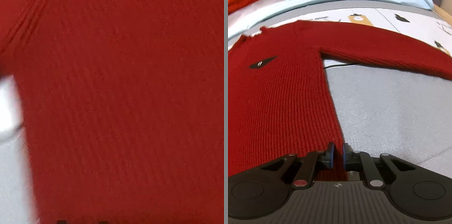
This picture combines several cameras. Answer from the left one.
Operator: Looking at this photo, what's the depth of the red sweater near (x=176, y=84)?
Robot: 7.8 inches
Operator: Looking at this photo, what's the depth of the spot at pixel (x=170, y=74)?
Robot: 7.9 inches
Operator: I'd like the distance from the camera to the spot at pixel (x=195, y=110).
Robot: 7.4 inches
